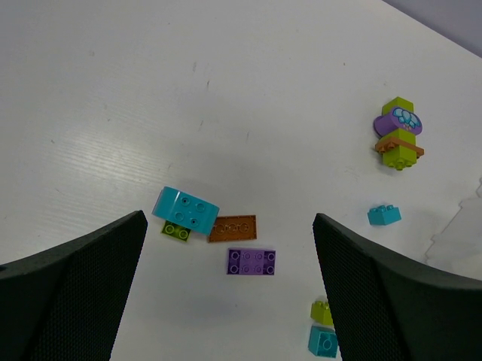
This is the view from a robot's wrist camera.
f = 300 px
- To move the small lime brick near column 399, row 101 farther from the frame's centre, would a left or right pan of the camera help?
- Left
- When swapping the purple brick near column 245, row 261 and the small lime brick near column 399, row 101, which object travels toward the right of the frame: the purple brick near column 245, row 261 or the small lime brick near column 399, row 101?
- The purple brick
- If you convert top-origin pixel y to y-up coordinates using y' = height - y, which has the smaller y', the small lime brick near column 399, row 101 or the purple brick near column 245, row 261?
- The purple brick
